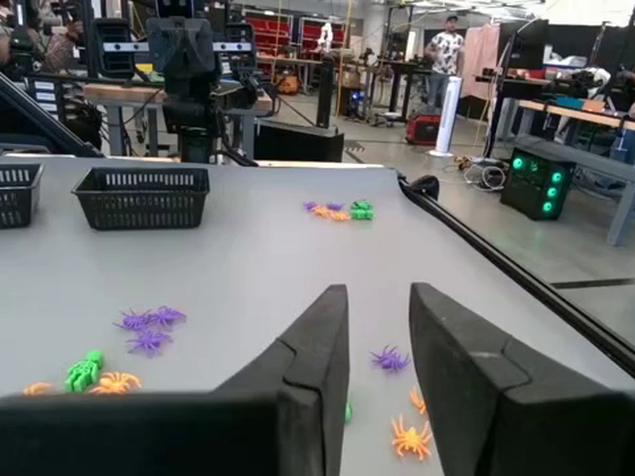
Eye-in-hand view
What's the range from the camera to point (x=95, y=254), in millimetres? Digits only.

477

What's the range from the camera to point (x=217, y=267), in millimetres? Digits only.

472

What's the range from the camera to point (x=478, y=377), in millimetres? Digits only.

65

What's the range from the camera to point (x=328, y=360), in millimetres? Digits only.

68

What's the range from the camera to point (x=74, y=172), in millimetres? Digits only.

684

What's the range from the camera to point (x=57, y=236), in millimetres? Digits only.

511

